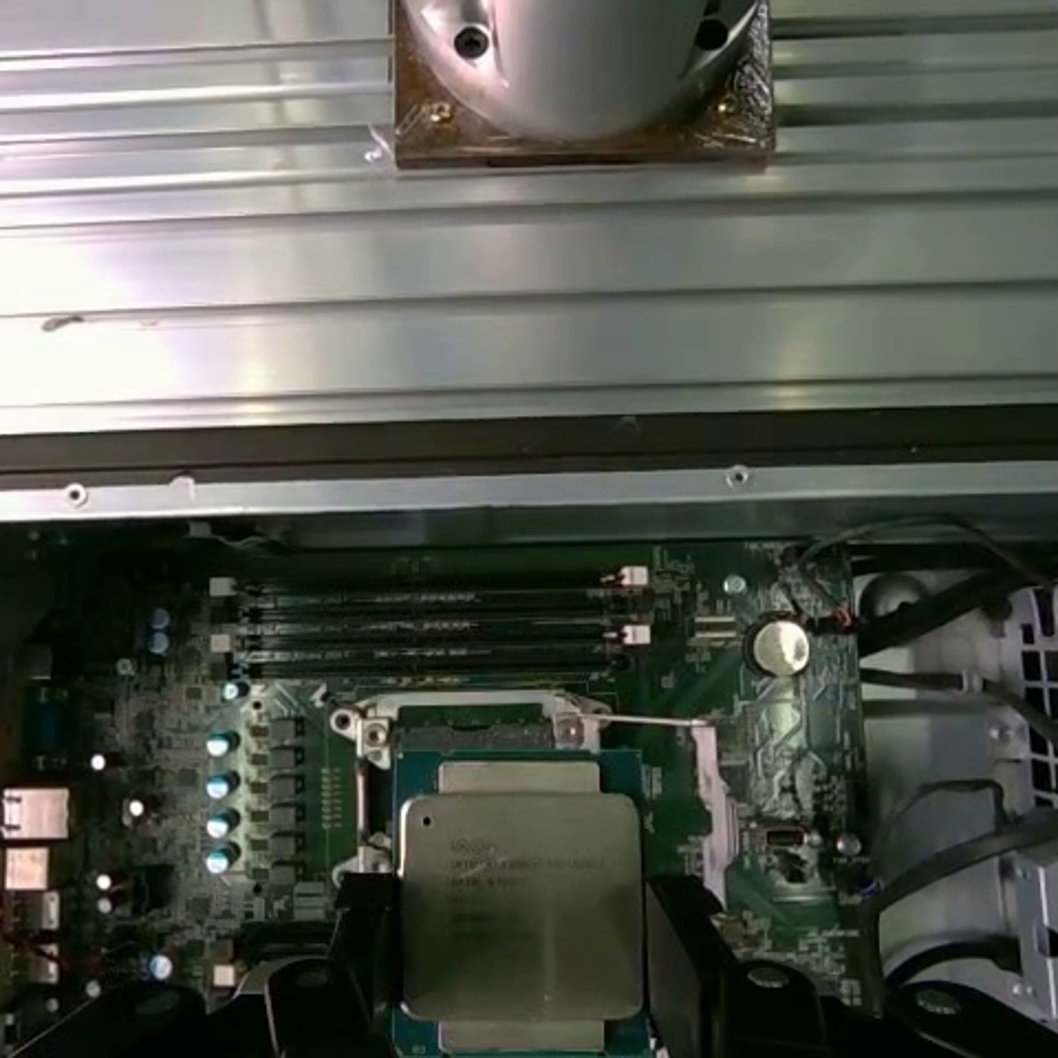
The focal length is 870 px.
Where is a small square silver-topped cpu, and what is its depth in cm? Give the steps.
Position in the image: (523, 882)
Edge pixels: (404, 907), (640, 907)
Size in pixels = 640 - 404 = 236 px
True size ≈ 3.9 cm
Distance from the camera = focal length × true size / size in pixels = 870 × 3.9 / 236 = 14.4 cm
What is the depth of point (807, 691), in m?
0.319
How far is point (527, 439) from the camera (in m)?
0.181
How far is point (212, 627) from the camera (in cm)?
32.1
